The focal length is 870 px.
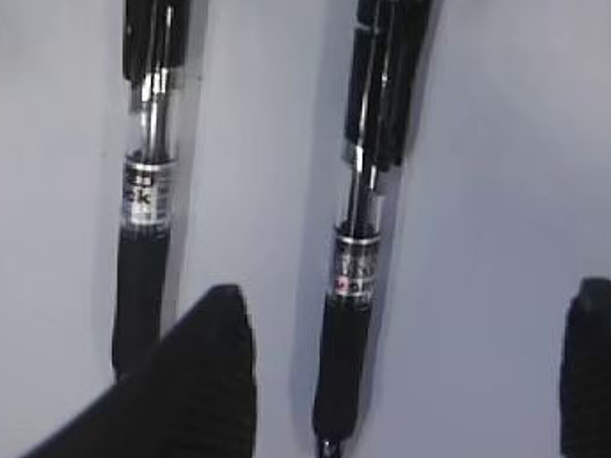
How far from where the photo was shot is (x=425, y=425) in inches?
9.29

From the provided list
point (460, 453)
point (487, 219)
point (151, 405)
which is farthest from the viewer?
point (460, 453)

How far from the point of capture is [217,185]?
8.55 inches

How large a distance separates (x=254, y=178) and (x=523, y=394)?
0.291 ft

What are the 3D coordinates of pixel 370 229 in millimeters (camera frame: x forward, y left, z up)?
(205, -15, 0)

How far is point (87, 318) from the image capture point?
24.1 centimetres

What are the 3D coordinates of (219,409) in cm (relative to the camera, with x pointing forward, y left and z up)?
(10.4, 0.9, -2.0)

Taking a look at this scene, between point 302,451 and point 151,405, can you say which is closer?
point 151,405

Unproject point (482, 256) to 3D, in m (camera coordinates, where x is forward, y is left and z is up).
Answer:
(0.212, -0.043, -0.007)

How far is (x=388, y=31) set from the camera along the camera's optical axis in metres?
0.184

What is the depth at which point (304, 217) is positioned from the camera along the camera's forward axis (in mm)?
216

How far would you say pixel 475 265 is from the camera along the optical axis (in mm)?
214

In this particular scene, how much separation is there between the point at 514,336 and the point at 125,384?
14.4 cm

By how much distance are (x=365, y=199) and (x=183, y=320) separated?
0.099 metres

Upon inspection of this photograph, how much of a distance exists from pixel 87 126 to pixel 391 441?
0.371 ft

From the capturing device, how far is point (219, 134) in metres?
0.211

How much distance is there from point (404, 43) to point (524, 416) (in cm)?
10.5

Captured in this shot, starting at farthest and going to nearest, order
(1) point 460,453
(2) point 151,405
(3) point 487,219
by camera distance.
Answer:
(1) point 460,453 → (3) point 487,219 → (2) point 151,405

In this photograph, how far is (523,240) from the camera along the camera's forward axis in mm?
209

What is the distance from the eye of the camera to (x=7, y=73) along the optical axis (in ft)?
0.705

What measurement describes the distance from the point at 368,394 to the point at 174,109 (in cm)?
9.0

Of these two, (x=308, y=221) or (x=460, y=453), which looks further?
(x=460, y=453)

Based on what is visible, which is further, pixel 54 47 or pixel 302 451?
pixel 302 451
